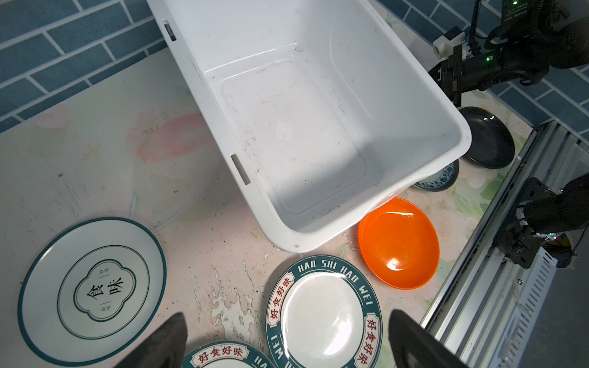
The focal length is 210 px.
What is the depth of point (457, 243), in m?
0.398
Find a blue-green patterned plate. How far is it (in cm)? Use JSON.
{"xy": [436, 183], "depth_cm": 42.3}
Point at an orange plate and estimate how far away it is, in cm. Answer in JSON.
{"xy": [397, 236], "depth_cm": 38.0}
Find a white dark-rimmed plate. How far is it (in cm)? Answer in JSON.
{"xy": [324, 322], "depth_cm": 32.2}
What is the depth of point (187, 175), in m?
0.366
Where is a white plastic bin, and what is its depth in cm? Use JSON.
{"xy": [334, 123], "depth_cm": 43.2}
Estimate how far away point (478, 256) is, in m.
0.395
